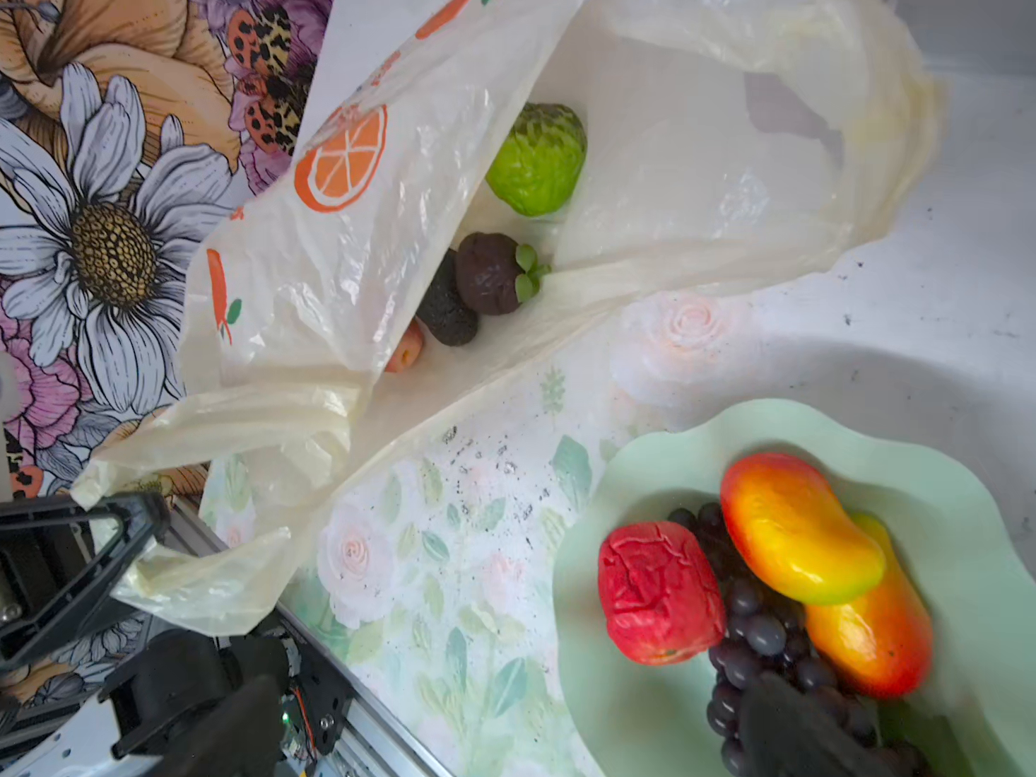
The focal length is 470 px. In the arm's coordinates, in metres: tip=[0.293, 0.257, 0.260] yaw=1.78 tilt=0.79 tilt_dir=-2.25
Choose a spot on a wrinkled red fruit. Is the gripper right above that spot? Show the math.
Wrinkled red fruit: pixel (655, 576)
Going straight down, the gripper lands at: (690, 573)
Error right in the picture ~ -0.017 m
Error up in the picture ~ -0.003 m
Picture right, in the arm's axes = (cos(yaw), sin(yaw)) = (cos(1.78), sin(1.78)) = (-0.208, 0.978)
Picture up, in the arm's axes = (-sin(yaw), cos(yaw)) = (-0.978, -0.208)
Move = error right * picture right + error up * picture up = -0.017 * (-0.208, 0.978) + (-0.003) * (-0.978, -0.208) = (0.006, -0.016) m
New position = tip + move = (0.293, 0.257) + (0.006, -0.016) = (0.299, 0.241) m
Length of the move = sqrt(0.006**2 + (-0.016)**2) = 0.017 m
Lined up (within 0.02 m)? 0.017 < 0.02, so yes
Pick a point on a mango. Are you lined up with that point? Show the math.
Mango: pixel (876, 638)
Going straight down, the gripper lands at: (690, 573)
Error right in the picture ~ 0.078 m
Error up in the picture ~ -0.025 m
Picture right, in the arm's axes = (cos(yaw), sin(yaw)) = (cos(1.78), sin(1.78)) = (-0.208, 0.978)
Picture up, in the arm's axes = (-sin(yaw), cos(yaw)) = (-0.978, -0.208)
Move = error right * picture right + error up * picture up = 0.078 * (-0.208, 0.978) + (-0.025) * (-0.978, -0.208) = (0.008, 0.081) m
New position = tip + move = (0.293, 0.257) + (0.008, 0.081) = (0.301, 0.338) m
Length of the move = sqrt(0.008**2 + 0.081**2) = 0.081 m
Lined up (within 0.02 m)? 0.081 >= 0.02, so no
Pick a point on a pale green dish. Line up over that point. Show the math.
Pale green dish: pixel (999, 715)
Going straight down, the gripper lands at: (690, 573)
Error right in the picture ~ 0.117 m
Error up in the picture ~ -0.048 m
Picture right, in the arm's axes = (cos(yaw), sin(yaw)) = (cos(1.78), sin(1.78)) = (-0.208, 0.978)
Picture up, in the arm's axes = (-sin(yaw), cos(yaw)) = (-0.978, -0.208)
Move = error right * picture right + error up * picture up = 0.117 * (-0.208, 0.978) + (-0.048) * (-0.978, -0.208) = (0.023, 0.124) m
New position = tip + move = (0.293, 0.257) + (0.023, 0.124) = (0.316, 0.381) m
Length of the move = sqrt(0.023**2 + 0.124**2) = 0.126 m
Lined up to begin with (within 0.02 m)? 0.126 >= 0.02, so no
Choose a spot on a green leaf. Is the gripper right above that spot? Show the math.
Green leaf: pixel (509, 682)
Going straight down, the gripper lands at: (690, 573)
Error right in the picture ~ -0.155 m
Error up in the picture ~ -0.101 m
Picture right, in the arm's axes = (cos(yaw), sin(yaw)) = (cos(1.78), sin(1.78)) = (-0.208, 0.978)
Picture up, in the arm's axes = (-sin(yaw), cos(yaw)) = (-0.978, -0.208)
Move = error right * picture right + error up * picture up = -0.155 * (-0.208, 0.978) + (-0.101) * (-0.978, -0.208) = (0.131, -0.131) m
New position = tip + move = (0.293, 0.257) + (0.131, -0.131) = (0.424, 0.126) m
Length of the move = sqrt(0.131**2 + (-0.131)**2) = 0.185 m
Lined up (within 0.02 m)? 0.185 >= 0.02, so no
